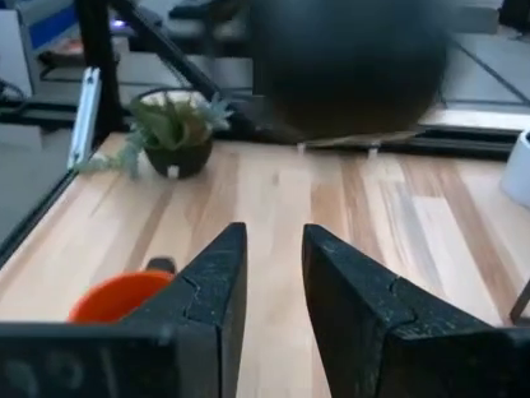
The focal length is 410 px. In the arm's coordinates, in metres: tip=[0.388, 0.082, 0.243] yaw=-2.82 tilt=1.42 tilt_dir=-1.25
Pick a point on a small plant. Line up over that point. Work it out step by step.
Small plant: at (171, 130)
Where the gripper would land: below the picture
Offset right in the picture ≈ -0.089 m
Offset up in the picture ≈ 0.382 m
Picture right, in the arm's axes = (cos(yaw), sin(yaw)) = (cos(-2.82), sin(-2.82)) = (-0.949, -0.316)
Picture up, in the arm's axes = (-sin(yaw), cos(yaw)) = (0.316, -0.949)
Move = offset right × picture right + offset up × picture up = -0.089 × (-0.949, -0.316) + 0.382 × (0.316, -0.949) = (0.205, -0.334) m
Target = tip + move = (0.388, 0.082) + (0.205, -0.334) = (0.593, -0.252) m
Distance to move = √(0.205² + (-0.334)²) = 0.392 m
Lined up to begin with (within 0.02 m)? 0.392 ≥ 0.02, so no
